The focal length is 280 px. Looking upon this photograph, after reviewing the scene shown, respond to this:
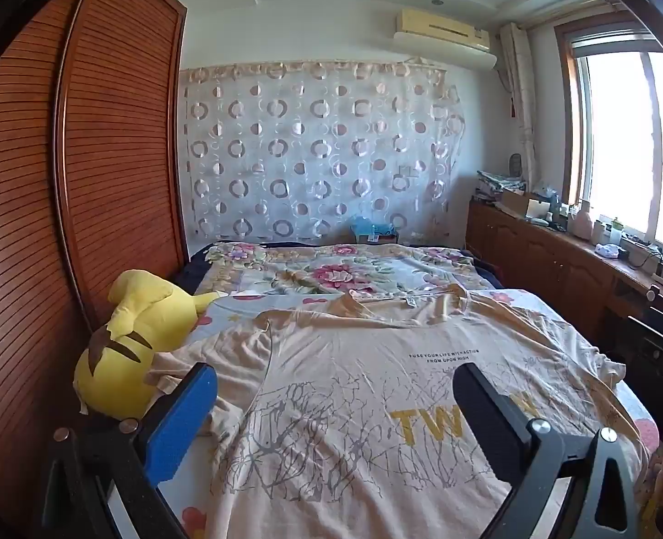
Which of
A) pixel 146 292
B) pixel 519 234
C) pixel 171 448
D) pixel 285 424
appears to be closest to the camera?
pixel 171 448

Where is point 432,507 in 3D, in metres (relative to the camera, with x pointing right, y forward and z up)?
(0.082, 0.156, -0.190)

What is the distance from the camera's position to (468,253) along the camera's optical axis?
5.039 ft

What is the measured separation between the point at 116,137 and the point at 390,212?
1.88 meters

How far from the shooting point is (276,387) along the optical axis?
0.29m

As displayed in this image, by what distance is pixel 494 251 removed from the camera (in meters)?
1.83

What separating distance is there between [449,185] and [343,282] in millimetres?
1462

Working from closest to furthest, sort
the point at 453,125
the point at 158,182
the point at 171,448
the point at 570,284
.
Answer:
the point at 171,448 → the point at 158,182 → the point at 570,284 → the point at 453,125

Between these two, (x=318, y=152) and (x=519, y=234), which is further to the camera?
(x=318, y=152)

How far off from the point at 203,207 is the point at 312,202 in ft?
2.80

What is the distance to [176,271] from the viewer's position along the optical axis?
116.9 centimetres

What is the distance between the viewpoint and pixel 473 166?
2.03 metres

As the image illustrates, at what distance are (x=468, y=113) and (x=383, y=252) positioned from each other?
1515 millimetres

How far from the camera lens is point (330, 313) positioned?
433mm

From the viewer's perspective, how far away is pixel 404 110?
1847 millimetres

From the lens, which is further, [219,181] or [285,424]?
[219,181]

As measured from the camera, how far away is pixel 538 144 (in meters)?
1.59

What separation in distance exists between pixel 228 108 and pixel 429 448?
223.8 cm

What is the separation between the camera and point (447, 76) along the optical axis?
1.73 metres

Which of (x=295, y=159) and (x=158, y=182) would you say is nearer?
(x=158, y=182)

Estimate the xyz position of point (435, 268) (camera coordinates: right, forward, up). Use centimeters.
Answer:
(51.1, 132.7, 1.1)

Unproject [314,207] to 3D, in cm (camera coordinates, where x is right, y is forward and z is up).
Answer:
(-12.6, 210.3, 46.7)

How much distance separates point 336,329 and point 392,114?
197.8cm
